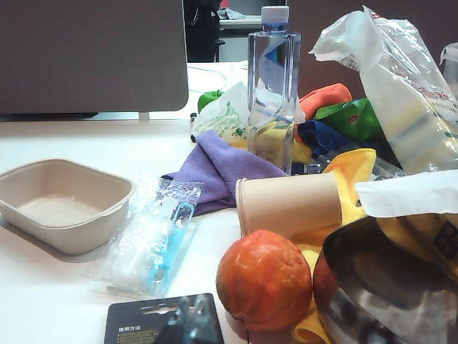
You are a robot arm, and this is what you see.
right or left: where does the orange ball have to go to get to the yellow cloth located at <352, 167>? Answer in JSON. -> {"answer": "right"}
depth check: moving the orange ball to the yellow cloth located at <352, 167>, does it go closer to the camera or farther from it? Answer in JSON. -> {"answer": "farther"}
Which direction on screen, down or up, brings the yellow cloth located at <352, 167> to the orange ball? Answer in JSON. -> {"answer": "down"}
